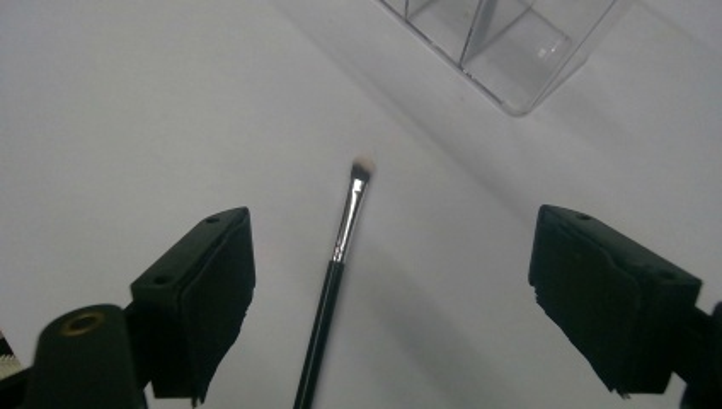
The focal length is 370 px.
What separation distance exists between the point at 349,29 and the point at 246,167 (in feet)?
0.32

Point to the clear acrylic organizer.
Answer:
(501, 45)

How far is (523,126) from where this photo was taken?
18.9 centimetres

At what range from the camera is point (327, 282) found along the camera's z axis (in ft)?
0.56

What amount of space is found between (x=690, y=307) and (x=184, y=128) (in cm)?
21.1

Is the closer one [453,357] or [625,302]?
[625,302]

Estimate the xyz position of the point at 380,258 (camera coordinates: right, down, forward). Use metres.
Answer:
(0.010, 0.025, 0.175)

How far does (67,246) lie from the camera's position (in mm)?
180

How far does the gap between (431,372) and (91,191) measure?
0.19m

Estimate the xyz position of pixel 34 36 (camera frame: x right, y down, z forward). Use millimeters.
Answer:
(-192, -100, 218)

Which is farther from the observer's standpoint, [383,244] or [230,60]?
[230,60]

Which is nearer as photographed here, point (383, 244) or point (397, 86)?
point (383, 244)

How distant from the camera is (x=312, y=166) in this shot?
18.9 centimetres

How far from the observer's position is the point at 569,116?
18.9 cm

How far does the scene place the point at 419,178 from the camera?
185 mm

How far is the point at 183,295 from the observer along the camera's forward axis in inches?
2.48

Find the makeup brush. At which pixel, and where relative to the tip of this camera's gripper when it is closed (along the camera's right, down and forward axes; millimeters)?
[336, 263], offset (-20, 19, 60)

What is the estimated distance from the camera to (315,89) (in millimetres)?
201

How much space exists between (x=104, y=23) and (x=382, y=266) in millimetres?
218
